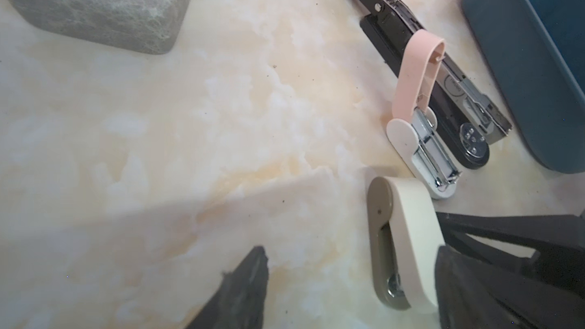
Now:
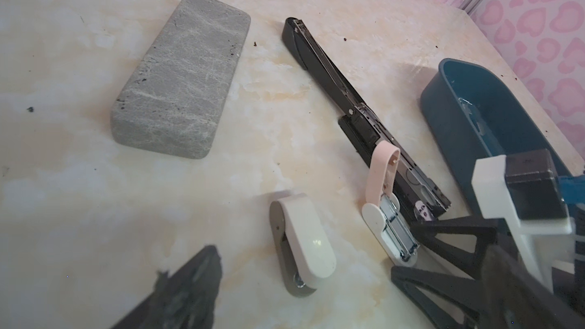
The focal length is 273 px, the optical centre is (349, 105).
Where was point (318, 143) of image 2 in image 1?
[328, 44]
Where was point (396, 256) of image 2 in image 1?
[430, 184]
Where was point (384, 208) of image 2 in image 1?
[417, 125]
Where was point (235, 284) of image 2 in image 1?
[217, 216]
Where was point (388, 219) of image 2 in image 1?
[422, 140]
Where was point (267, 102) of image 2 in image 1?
out of view
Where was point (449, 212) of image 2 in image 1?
[494, 134]
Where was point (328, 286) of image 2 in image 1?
[342, 219]
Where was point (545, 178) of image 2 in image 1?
moved
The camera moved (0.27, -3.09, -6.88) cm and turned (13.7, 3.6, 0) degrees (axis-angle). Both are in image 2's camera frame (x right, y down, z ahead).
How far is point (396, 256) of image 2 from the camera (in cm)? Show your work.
Match in image 1: (430, 184)
Lens distortion: small, but non-square pixels can throw off triangulation
Depth by eye: about 24.3 cm
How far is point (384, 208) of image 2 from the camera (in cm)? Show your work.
Match in image 1: (417, 125)
Lens distortion: small, but non-square pixels can throw off triangulation
Depth by eye: about 25.2 cm
